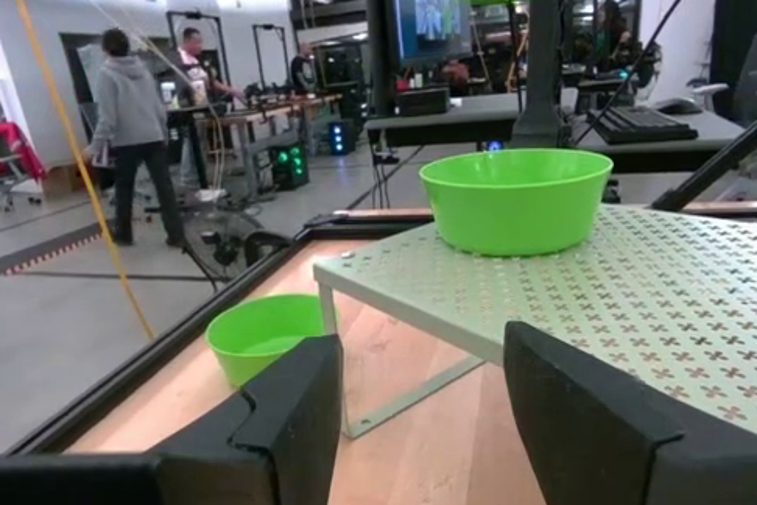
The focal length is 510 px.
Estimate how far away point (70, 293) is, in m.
2.940
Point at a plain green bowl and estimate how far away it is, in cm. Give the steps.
Location: (514, 198)
Opposite edges: (430, 202), (600, 202)
Size in pixels = 600 - 430 = 170 px
Actual size ≈ 10.0 cm
Depth = focal length × actual size / size in pixels = 510 × 10.0 / 170 = 30.0 cm
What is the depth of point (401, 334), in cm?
49.4
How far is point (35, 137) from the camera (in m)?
5.174
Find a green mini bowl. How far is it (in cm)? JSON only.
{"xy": [259, 331], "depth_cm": 48.8}
